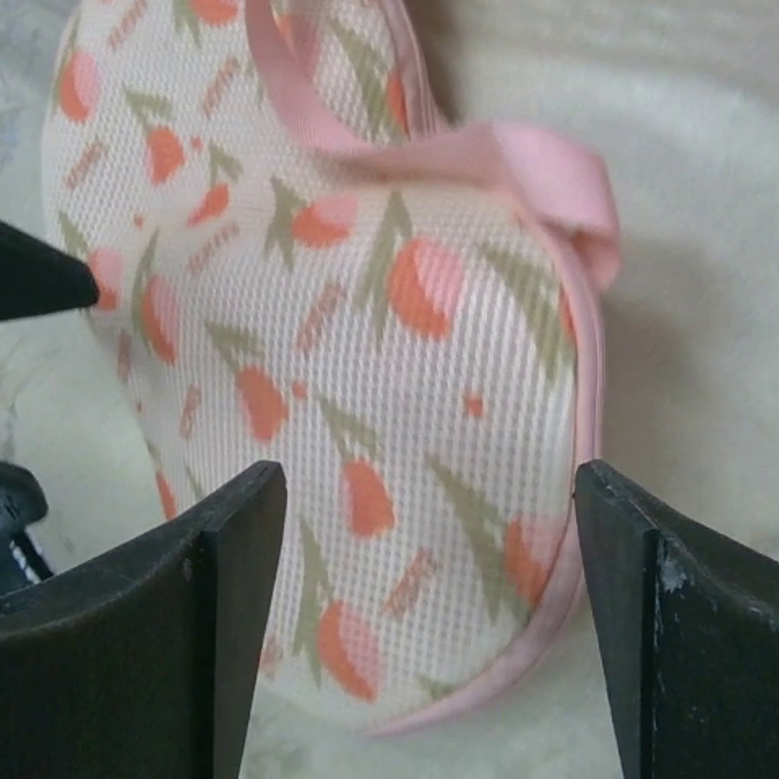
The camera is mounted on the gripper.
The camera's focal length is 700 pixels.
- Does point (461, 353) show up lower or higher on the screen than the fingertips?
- Point (461, 353) is higher in the photo.
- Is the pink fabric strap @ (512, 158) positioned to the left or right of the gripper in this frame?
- right
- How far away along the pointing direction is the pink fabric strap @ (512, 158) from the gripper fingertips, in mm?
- 72 millimeters from the fingertips.
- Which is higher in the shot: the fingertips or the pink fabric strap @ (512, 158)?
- The pink fabric strap @ (512, 158) is higher in the shot.
